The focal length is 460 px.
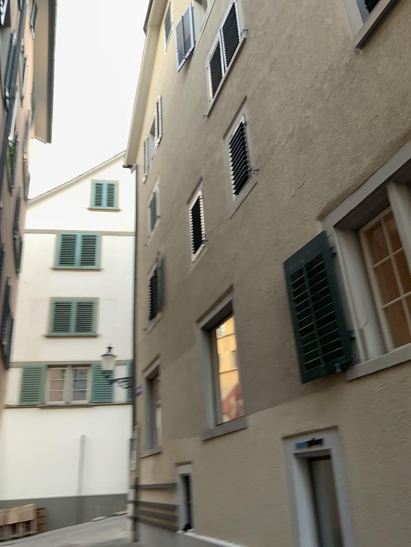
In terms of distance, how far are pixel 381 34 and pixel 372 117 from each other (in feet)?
2.48

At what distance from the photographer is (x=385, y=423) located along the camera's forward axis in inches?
142

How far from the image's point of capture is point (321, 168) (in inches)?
187

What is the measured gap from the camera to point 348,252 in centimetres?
450

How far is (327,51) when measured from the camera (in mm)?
4668

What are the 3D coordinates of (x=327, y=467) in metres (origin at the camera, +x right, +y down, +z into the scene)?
(1.13, 1.84, 4.30)

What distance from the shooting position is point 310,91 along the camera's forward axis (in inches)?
193

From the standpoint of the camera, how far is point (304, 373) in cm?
467

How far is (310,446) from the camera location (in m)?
4.57

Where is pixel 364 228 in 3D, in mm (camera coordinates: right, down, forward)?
(1616, -446, 4715)

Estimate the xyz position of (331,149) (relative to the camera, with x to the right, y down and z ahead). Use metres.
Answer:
(1.26, -1.23, 4.62)

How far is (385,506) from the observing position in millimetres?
3529

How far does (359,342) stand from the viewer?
13.6 ft

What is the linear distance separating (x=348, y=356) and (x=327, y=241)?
1164mm
